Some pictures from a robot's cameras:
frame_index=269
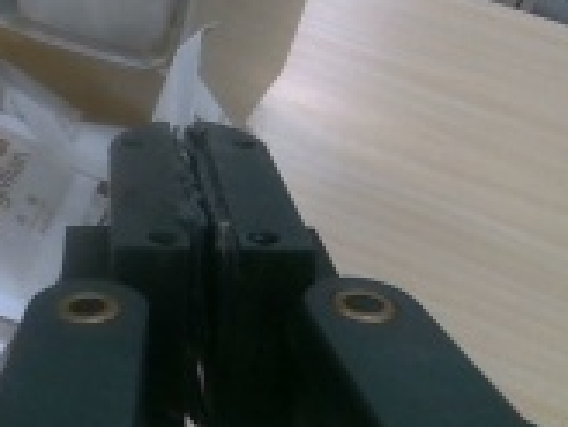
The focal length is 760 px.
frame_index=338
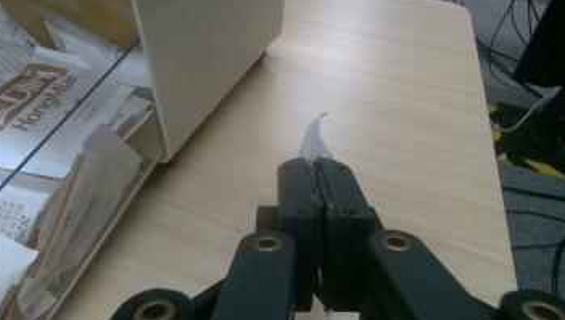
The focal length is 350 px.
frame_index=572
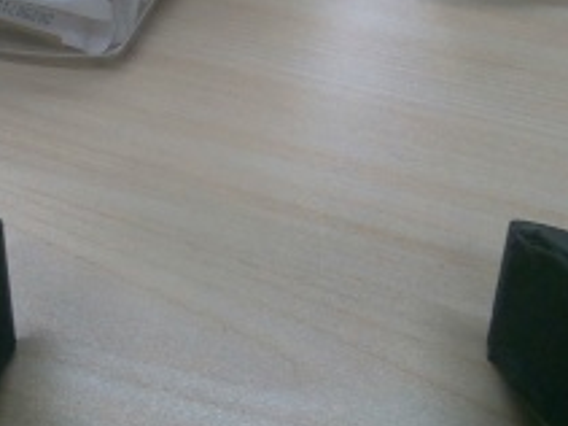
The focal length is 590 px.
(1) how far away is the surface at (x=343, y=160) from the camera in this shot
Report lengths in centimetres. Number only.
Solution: 13.3
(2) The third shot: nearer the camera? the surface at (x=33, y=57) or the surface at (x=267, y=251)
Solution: surface at (x=267, y=251)
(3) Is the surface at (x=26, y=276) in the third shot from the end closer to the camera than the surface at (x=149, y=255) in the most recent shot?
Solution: no
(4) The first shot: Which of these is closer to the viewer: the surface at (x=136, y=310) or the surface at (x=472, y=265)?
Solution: surface at (x=136, y=310)
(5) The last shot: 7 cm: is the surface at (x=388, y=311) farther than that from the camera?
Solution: yes
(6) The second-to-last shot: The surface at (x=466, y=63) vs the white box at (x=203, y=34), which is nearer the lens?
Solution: white box at (x=203, y=34)
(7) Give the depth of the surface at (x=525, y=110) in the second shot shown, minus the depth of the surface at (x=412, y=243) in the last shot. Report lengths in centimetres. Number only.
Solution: 118.7
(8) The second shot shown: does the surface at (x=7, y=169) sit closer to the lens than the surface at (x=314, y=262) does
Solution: no
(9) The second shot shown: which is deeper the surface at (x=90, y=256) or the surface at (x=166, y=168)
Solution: surface at (x=166, y=168)
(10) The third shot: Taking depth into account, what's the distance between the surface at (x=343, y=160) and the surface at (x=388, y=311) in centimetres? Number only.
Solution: 3.7
